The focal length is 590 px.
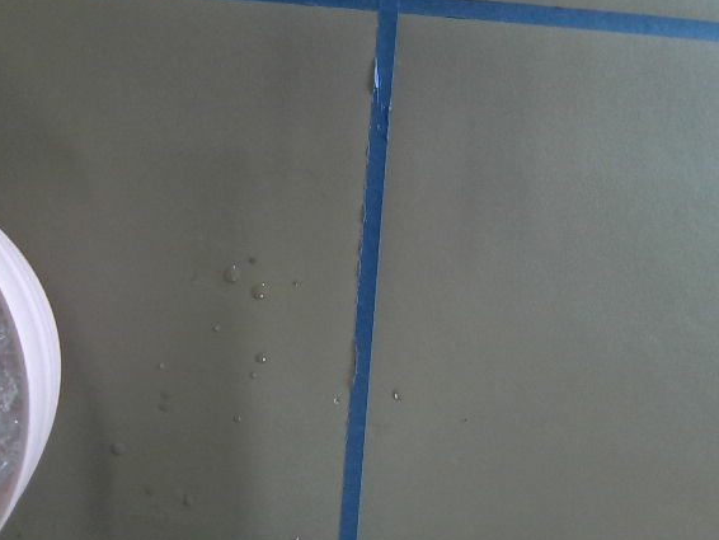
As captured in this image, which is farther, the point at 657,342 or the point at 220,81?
the point at 657,342

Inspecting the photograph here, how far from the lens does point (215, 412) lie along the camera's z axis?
1.051ft

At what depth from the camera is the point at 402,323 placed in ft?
1.05

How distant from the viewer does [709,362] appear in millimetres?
332

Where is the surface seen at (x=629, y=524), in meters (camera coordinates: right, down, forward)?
(0.155, 0.146, 0.339)

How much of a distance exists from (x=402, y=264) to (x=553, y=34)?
14.5 cm

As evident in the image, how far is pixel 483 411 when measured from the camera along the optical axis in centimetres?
32.8

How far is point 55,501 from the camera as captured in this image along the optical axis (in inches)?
12.59

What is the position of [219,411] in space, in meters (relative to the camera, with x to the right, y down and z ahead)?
(-0.077, 0.077, 0.320)

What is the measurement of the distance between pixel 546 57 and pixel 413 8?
0.246ft

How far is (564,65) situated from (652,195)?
3.35 inches

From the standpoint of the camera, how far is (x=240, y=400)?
1.051 ft

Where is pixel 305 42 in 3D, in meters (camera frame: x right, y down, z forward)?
(-0.028, -0.118, 0.304)

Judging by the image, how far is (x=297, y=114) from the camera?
0.31 meters

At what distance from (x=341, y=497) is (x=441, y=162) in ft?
0.63

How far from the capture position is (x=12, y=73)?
0.30 metres

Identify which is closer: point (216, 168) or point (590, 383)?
point (216, 168)

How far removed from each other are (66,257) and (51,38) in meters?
0.11

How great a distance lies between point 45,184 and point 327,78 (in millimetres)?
157

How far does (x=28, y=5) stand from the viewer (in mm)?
295

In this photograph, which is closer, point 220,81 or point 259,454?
point 220,81
